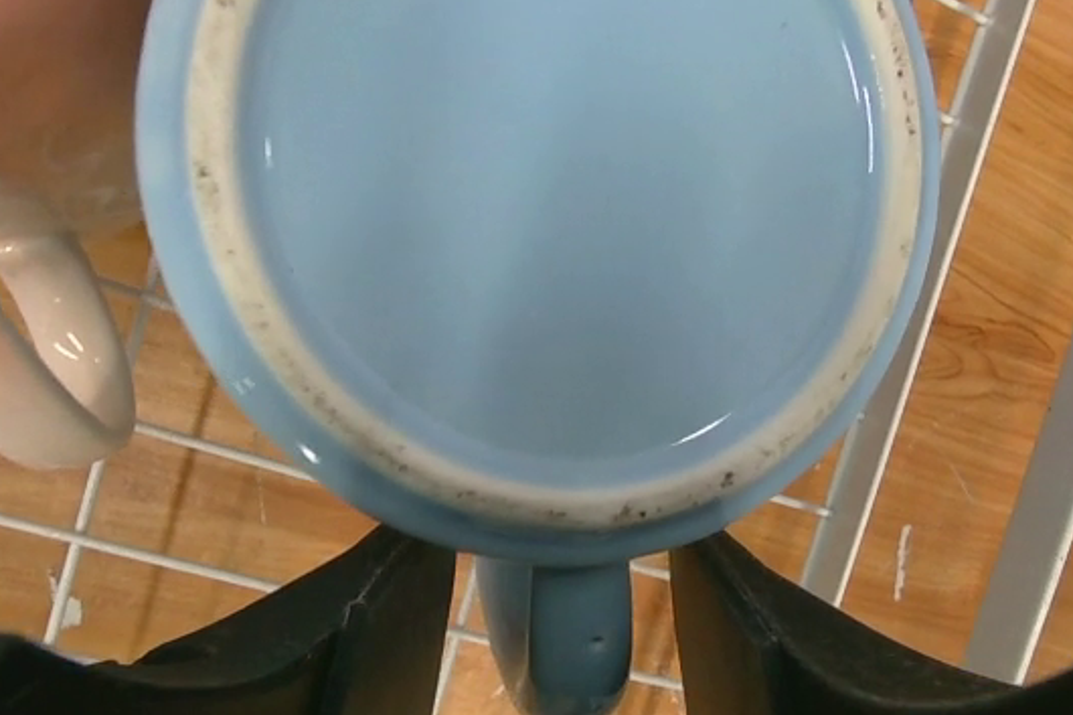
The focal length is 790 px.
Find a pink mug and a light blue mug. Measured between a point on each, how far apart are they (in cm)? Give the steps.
Pink mug: at (23, 19), depth: about 8.4 cm
Light blue mug: at (541, 221), depth: about 8.3 cm
Gap across the image: about 6.0 cm
Depth gap = 8.4 - 8.3 = 0.1 cm
Straight-line distance = sqrt(gap across the image^2 + depth gap^2) = sqrt(6.0^2 + 0.1^2) = 6.0 cm
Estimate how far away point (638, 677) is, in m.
0.246
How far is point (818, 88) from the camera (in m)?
0.086
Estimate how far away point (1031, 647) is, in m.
0.145
